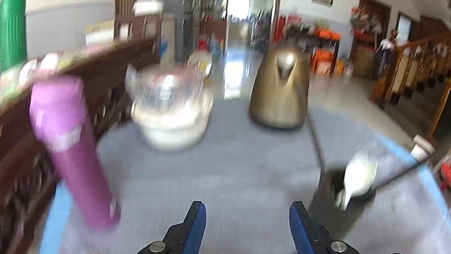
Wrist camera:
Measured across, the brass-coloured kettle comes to 13.2 cm.
